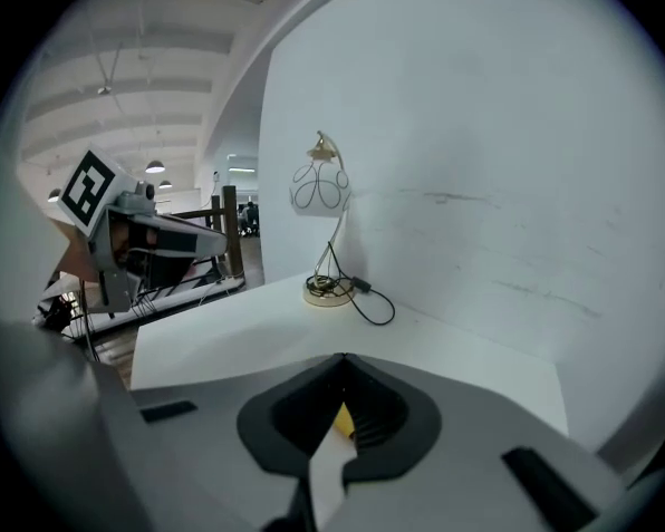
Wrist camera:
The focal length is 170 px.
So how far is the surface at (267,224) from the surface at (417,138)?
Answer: 86.6 centimeters
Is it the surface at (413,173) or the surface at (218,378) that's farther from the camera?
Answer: The surface at (413,173)
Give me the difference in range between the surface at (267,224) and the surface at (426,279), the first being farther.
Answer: 57.9 centimeters
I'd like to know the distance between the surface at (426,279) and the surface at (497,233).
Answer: 18.9 centimeters
